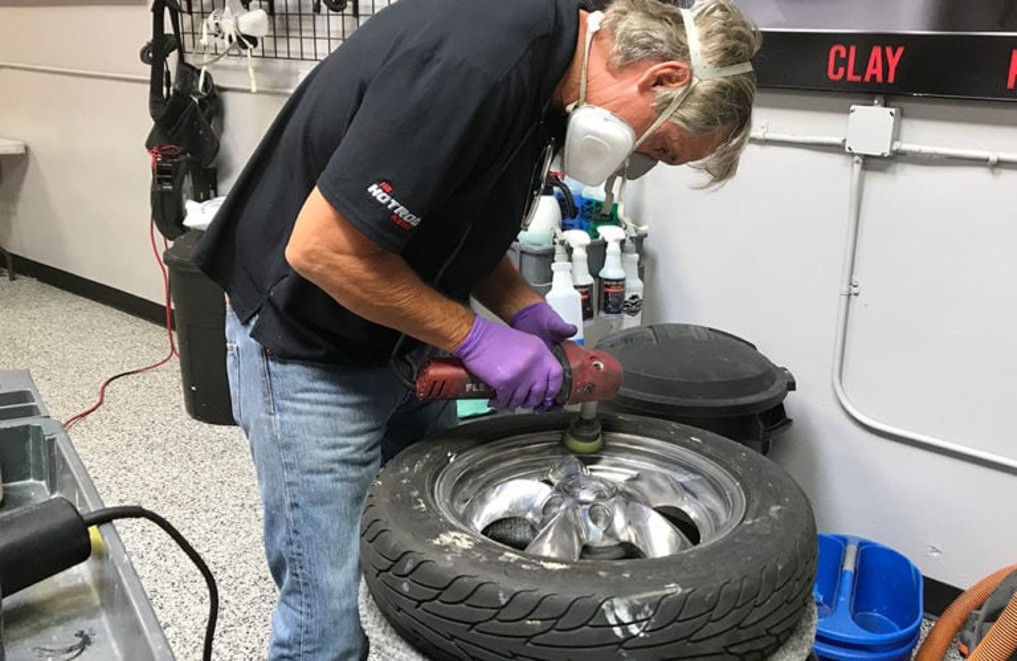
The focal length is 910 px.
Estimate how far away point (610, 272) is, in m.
2.172
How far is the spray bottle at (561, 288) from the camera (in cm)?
206.4
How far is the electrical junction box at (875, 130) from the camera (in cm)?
187.7
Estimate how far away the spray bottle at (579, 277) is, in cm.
210.9
